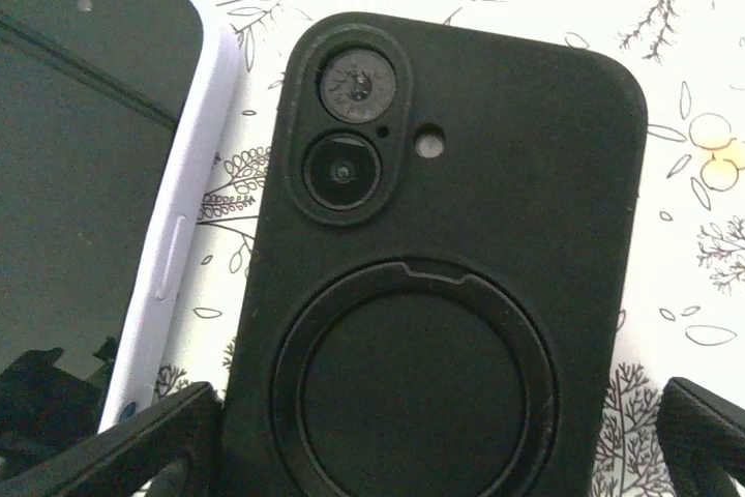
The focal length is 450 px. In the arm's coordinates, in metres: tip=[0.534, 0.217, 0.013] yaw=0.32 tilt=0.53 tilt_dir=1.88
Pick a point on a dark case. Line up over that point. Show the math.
Dark case: at (431, 310)
Going straight down, the gripper lands at: (444, 410)
Error right in the picture ≈ -0.002 m
Error up in the picture ≈ 0.022 m
Picture right, in the arm's axes = (cos(yaw), sin(yaw)) = (cos(0.32), sin(0.32)) = (0.949, 0.315)
Picture up, in the arm's axes = (-sin(yaw), cos(yaw)) = (-0.315, 0.949)
Move = error right × picture right + error up × picture up = -0.002 × (0.949, 0.315) + 0.022 × (-0.315, 0.949) = (-0.009, 0.020) m
Goal = tip + move = (0.534, 0.217) + (-0.009, 0.020) = (0.525, 0.237) m
Length of the move = √((-0.009)² + 0.020²) = 0.022 m
Lined up already (within 0.02 m)? 0.022 ≥ 0.02, so no
